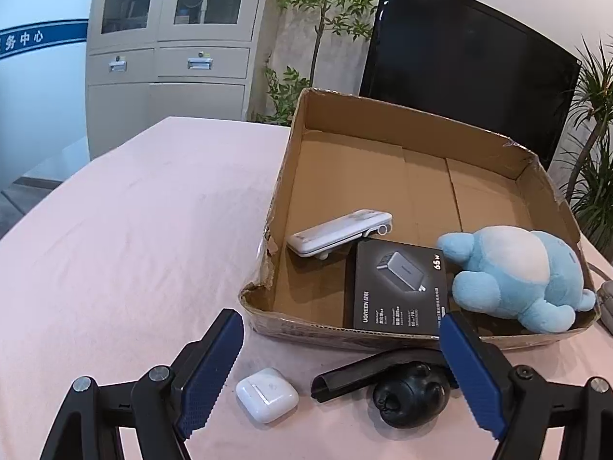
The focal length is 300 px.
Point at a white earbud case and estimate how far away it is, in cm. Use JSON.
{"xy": [267, 394], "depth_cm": 19.7}
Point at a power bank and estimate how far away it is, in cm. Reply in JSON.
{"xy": [340, 233], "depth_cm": 28.6}
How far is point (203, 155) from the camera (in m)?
0.589
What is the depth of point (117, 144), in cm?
97.7
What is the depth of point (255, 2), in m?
0.778
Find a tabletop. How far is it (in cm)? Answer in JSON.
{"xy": [124, 222], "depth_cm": 34.9}
